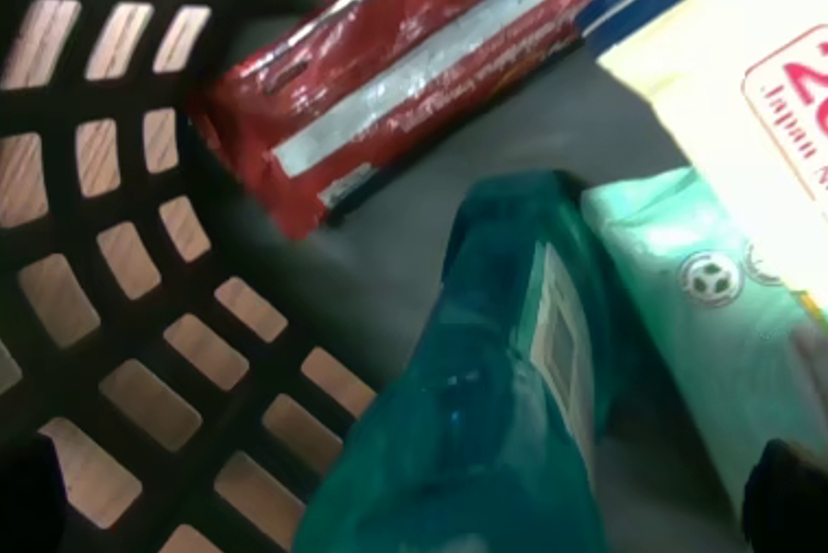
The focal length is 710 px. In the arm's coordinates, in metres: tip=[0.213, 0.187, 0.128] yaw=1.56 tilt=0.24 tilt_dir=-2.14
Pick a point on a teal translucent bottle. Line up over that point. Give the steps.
Teal translucent bottle: at (451, 532)
Where the gripper would land: (393, 480)
Error right in the picture ~ 0.010 m
Error up in the picture ~ 0.009 m, after correcting for the viewing angle (in raw pixels, the point is below the landing spot)
Picture right, in the arm's axes = (cos(yaw), sin(yaw)) = (cos(1.56), sin(1.56)) = (0.011, 1.000)
Picture up, in the arm's axes = (-sin(yaw), cos(yaw)) = (-1.000, 0.011)
Move = error right * picture right + error up * picture up = 0.010 * (0.011, 1.000) + 0.009 * (-1.000, 0.011) = (-0.009, 0.010) m
New position = tip + move = (0.213, 0.187) + (-0.009, 0.010) = (0.204, 0.197) m
Length of the move = sqrt((-0.009)**2 + 0.010**2) = 0.013 m
Lined up already (within 0.02 m)? 0.013 < 0.02, so yes
